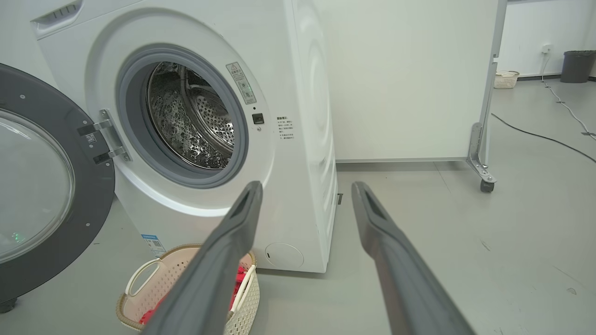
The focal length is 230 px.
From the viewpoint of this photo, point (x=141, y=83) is 20.1in away.
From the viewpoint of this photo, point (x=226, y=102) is 17.4in away.
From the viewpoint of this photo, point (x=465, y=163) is 40.8in away.
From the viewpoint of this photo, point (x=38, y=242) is 16.7in away.
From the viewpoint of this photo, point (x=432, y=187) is 36.2in away.
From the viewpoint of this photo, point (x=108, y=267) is 31.4in away.
